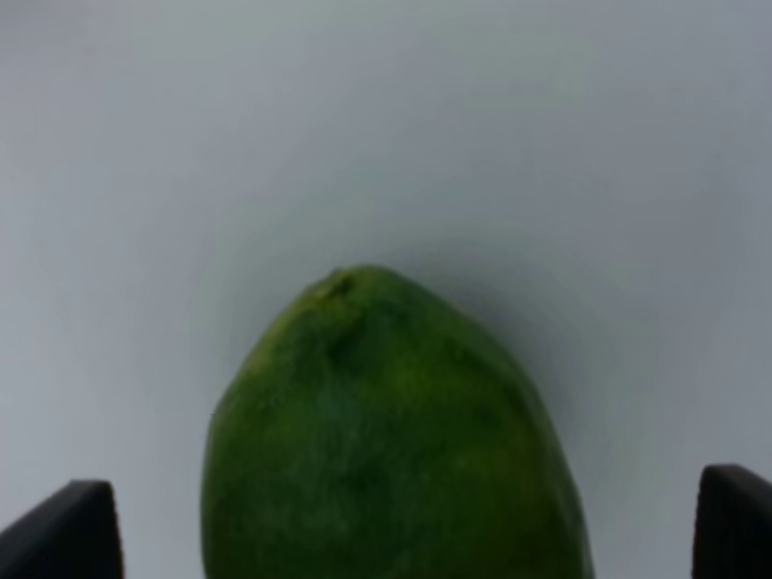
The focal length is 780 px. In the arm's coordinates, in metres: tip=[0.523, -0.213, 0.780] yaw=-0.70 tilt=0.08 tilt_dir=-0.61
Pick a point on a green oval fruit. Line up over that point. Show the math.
Green oval fruit: at (395, 452)
Going straight down, the gripper lands at: (411, 514)
Offset right in the picture ~ -0.003 m
Offset up in the picture ~ 0.018 m
Picture right, in the arm's axes = (cos(yaw), sin(yaw)) = (cos(-0.70), sin(-0.70)) = (0.765, -0.644)
Picture up, in the arm's axes = (-sin(yaw), cos(yaw)) = (0.644, 0.765)
Move = offset right * picture right + offset up * picture up = -0.003 * (0.765, -0.644) + 0.018 * (0.644, 0.765) = (0.009, 0.016) m
Target = tip + move = (0.523, -0.213) + (0.009, 0.016) = (0.532, -0.197) m
Length of the move = sqrt(0.009**2 + 0.016**2) = 0.018 m
Lined up before the move (within 0.02 m)? 0.018 < 0.02, so yes
